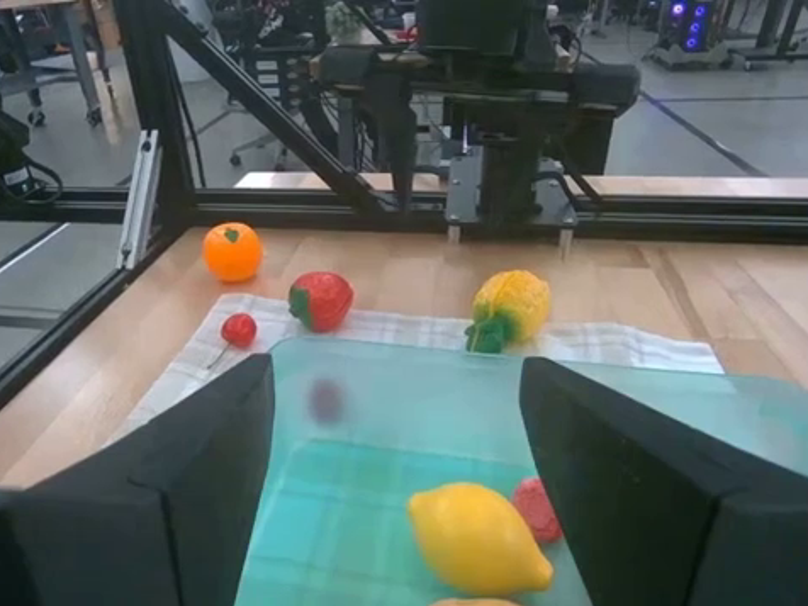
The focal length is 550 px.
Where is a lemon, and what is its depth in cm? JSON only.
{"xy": [482, 554], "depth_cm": 22.3}
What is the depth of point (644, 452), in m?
0.07
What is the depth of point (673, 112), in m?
3.92
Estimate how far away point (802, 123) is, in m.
3.48
